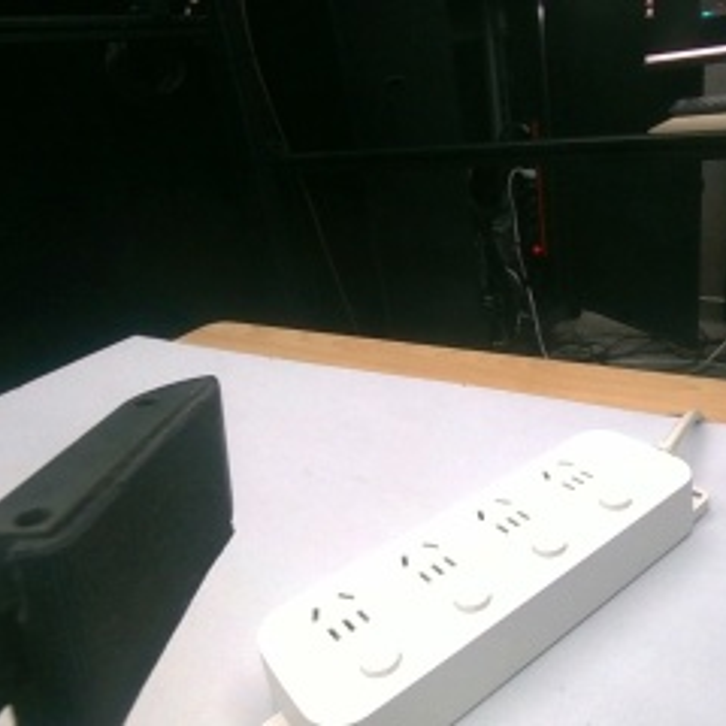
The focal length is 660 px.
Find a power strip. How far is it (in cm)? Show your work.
Pixel: (482, 585)
Edge pixels: (440, 515), (526, 665)
Apparent size = sqrt((526 - 440)^2 + (665 - 515)^2) = 173 px
Actual size: about 7.3 cm
Distance from the camera = focal length * actual size / apparent size = 660 * 7.3 / 173 = 27.8 cm
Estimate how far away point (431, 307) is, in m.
1.767
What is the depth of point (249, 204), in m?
1.398
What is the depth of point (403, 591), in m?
0.259
